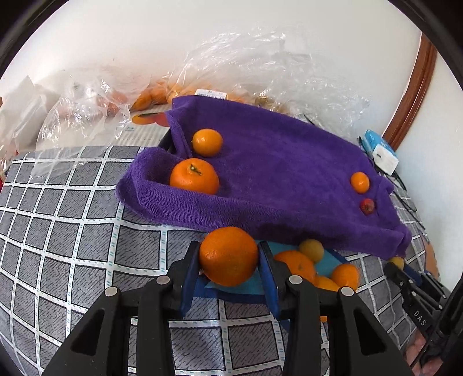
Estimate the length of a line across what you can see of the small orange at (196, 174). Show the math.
Physical span: about 3.8 cm
Opposite edges: (172, 170), (218, 179)
Span in the image = sqrt((218 - 172)^2 + (179 - 170)^2) = 47 px
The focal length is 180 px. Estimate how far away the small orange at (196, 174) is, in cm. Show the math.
Depth = focal length * physical span / span in the image = 180 * 3.8 / 47 = 14.6 cm
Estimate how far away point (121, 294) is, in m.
0.06
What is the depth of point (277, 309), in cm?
6.4
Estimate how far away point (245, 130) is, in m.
0.26
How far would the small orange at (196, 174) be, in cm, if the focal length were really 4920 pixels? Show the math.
Depth = focal length * physical span / span in the image = 4920 * 3.8 / 47 = 397.8 cm
